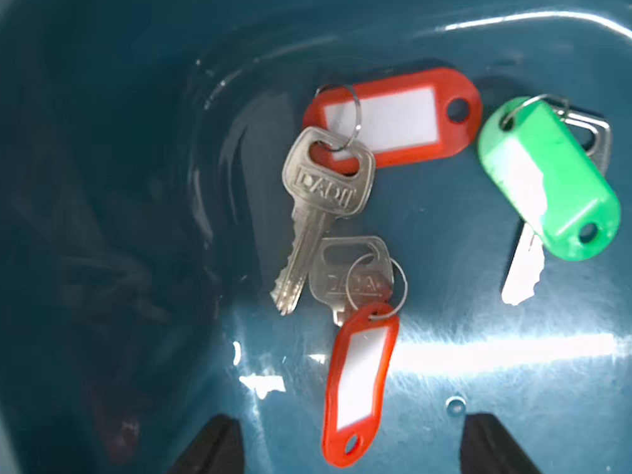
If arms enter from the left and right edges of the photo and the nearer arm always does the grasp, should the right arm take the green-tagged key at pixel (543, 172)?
yes
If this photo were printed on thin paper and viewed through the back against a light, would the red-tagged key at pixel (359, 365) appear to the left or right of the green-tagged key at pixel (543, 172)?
right
